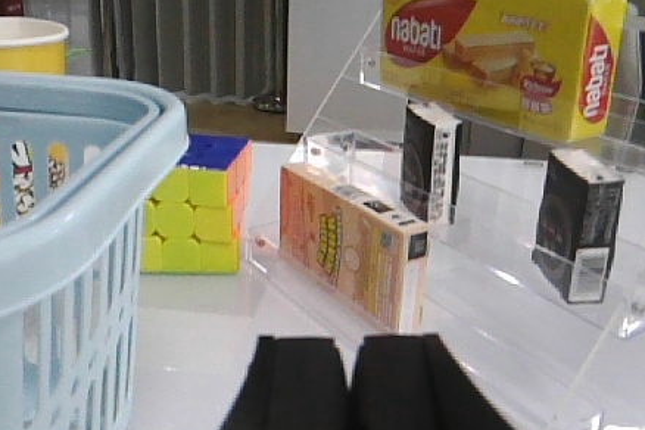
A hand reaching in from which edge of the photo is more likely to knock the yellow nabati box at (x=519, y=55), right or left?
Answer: Right
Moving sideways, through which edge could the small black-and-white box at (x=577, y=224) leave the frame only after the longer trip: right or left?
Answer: Left
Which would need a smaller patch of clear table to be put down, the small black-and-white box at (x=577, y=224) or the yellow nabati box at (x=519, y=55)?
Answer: The small black-and-white box
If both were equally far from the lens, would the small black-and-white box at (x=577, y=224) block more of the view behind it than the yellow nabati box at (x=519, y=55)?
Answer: No
